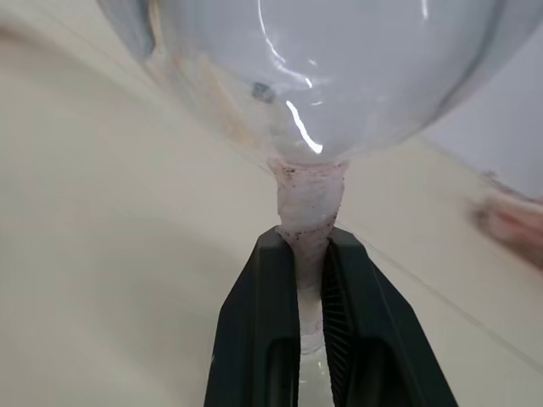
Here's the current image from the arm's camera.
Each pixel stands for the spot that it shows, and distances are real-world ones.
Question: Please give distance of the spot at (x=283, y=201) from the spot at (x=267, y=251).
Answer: About 0.5 inches, straight-line.

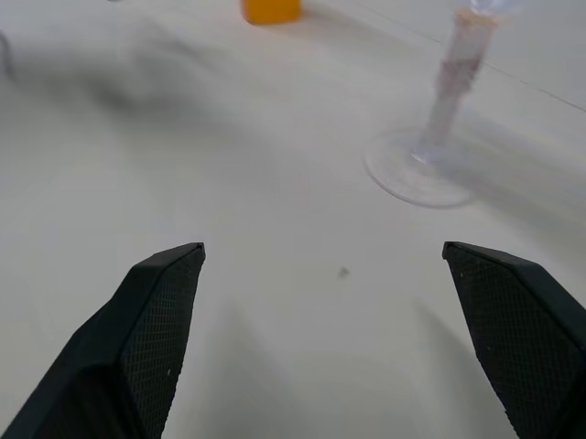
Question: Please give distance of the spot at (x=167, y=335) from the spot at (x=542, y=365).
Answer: About 2.8 inches, straight-line.

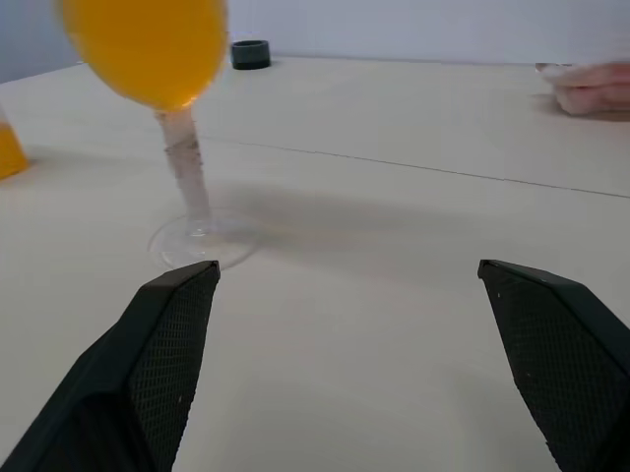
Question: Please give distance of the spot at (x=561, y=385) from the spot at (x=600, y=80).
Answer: About 14.9 inches, straight-line.

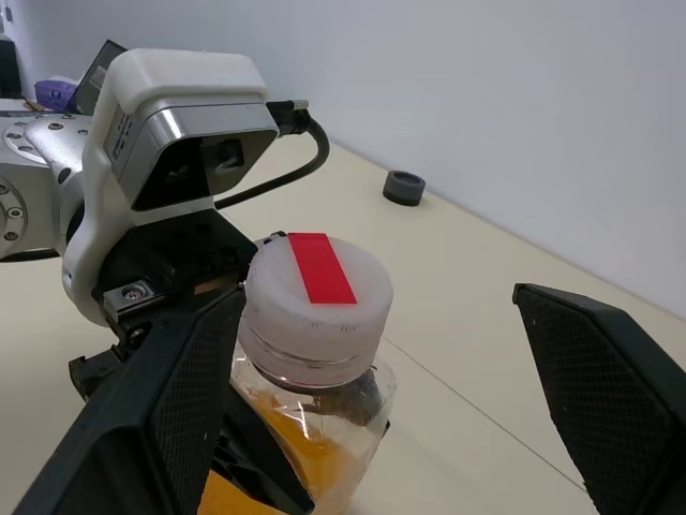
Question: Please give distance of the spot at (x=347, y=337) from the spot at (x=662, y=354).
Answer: About 2.6 inches, straight-line.

